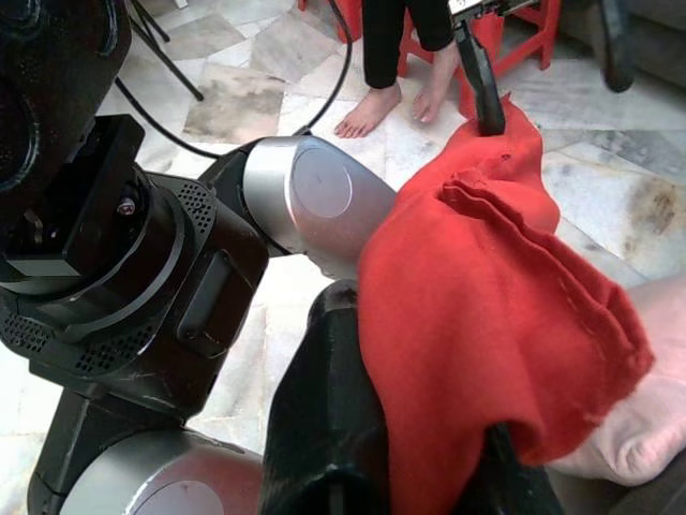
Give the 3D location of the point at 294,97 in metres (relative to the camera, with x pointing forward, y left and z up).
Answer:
(1.303, 0.149, 0.467)

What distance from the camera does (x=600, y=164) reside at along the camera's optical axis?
1.022 m

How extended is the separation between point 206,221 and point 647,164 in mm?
1116

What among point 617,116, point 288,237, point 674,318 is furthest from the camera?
point 617,116

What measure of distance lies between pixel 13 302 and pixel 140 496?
10.8cm

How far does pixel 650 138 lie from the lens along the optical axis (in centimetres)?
103.5

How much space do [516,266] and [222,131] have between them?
1.309 metres

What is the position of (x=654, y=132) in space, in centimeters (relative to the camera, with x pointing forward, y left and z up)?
(104.1, -74.9, 28.8)

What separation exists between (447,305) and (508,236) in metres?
0.018

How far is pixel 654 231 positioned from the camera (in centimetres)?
92.9

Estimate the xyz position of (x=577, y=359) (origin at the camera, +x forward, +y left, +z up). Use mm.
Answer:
(61, -33, -15)

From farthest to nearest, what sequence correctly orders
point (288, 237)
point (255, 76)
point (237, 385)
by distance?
point (255, 76)
point (237, 385)
point (288, 237)

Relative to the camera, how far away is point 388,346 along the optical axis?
2.37 inches

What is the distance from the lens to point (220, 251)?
0.229 meters

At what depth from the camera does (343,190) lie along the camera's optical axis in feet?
1.029

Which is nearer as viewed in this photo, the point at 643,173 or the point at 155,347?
the point at 155,347

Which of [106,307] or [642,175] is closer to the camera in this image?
[106,307]

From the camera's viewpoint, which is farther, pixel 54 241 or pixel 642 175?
pixel 642 175

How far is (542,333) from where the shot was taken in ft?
0.204

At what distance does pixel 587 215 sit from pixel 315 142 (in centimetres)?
87.4

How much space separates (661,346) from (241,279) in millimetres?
564

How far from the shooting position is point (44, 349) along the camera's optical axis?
8.06 inches

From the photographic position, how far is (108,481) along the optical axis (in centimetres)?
20.5
